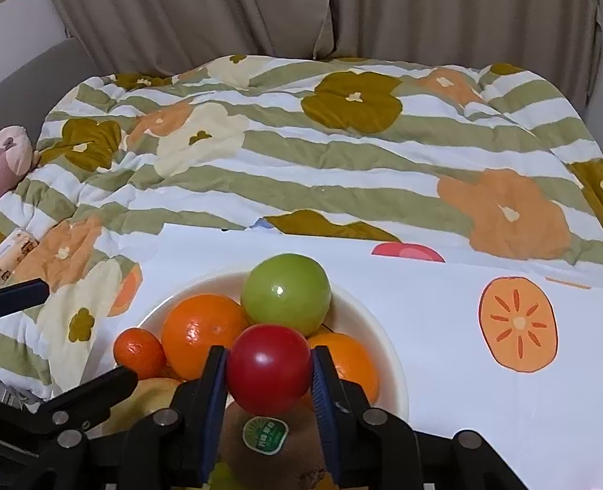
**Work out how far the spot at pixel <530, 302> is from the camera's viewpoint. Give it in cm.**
22

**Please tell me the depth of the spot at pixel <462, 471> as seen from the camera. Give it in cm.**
5

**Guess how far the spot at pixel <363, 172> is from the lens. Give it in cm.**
61

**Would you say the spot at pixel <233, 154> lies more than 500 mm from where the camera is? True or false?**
True

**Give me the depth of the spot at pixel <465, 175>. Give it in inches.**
23

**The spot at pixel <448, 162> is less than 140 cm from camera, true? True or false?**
True

